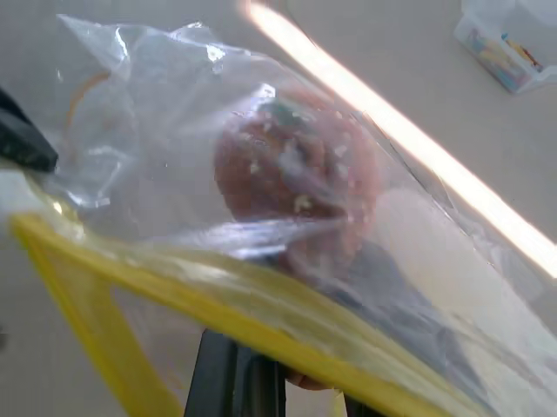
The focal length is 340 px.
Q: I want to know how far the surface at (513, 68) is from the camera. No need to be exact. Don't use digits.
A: Three hundred eleven millimetres.
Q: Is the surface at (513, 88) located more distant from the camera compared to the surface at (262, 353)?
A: Yes.
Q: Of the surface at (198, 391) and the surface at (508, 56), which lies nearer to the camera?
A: The surface at (198, 391).
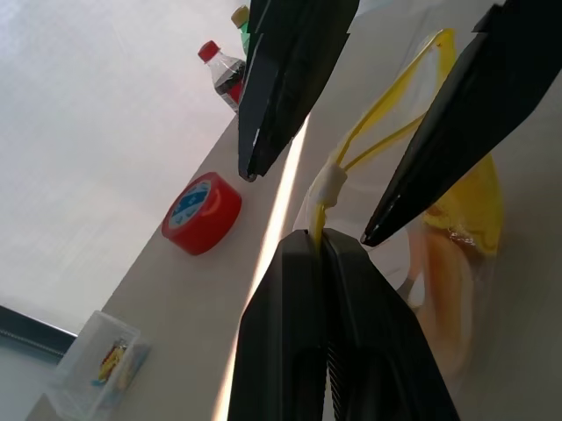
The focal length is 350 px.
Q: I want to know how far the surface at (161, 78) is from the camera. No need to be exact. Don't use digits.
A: Eight hundred twenty-five millimetres.
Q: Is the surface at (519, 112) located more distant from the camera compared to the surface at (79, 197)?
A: No.
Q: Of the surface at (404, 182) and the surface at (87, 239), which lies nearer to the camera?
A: The surface at (404, 182).
